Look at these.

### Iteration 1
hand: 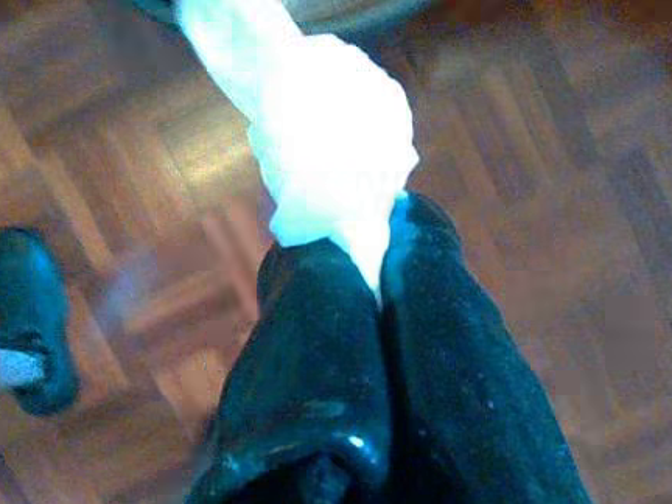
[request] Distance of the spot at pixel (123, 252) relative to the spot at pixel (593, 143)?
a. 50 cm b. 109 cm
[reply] a
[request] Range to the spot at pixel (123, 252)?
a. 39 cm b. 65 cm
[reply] b
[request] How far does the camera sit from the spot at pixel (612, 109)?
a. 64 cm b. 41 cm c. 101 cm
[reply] a
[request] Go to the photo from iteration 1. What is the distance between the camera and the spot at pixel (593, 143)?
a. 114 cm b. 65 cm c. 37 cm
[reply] b
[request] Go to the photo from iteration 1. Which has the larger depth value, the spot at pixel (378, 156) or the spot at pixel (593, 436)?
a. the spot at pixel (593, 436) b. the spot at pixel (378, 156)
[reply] a

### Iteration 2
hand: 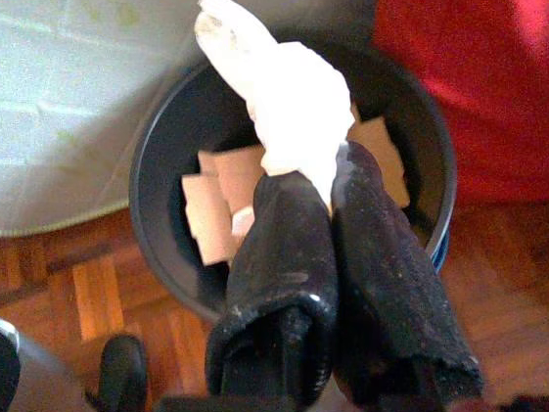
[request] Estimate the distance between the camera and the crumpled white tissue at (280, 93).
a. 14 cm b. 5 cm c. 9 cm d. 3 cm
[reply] c
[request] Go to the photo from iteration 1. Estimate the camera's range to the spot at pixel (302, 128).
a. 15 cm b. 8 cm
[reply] b

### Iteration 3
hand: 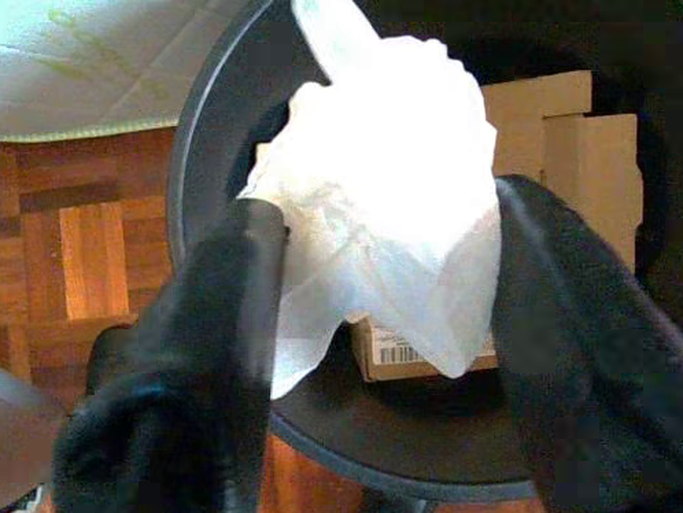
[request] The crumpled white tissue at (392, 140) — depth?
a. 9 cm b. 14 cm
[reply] a
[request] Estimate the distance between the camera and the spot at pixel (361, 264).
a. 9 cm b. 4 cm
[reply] a
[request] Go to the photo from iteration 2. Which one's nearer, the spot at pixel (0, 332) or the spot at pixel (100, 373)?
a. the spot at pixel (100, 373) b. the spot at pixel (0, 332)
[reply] b
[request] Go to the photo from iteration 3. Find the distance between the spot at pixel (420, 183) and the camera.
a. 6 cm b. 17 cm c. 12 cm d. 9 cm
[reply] d
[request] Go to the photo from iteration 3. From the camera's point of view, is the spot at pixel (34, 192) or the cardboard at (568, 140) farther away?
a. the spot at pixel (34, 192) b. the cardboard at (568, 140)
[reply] a
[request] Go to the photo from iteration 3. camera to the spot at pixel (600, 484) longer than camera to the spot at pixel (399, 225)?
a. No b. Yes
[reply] a
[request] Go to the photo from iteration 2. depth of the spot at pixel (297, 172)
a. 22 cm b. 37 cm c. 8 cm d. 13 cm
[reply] c
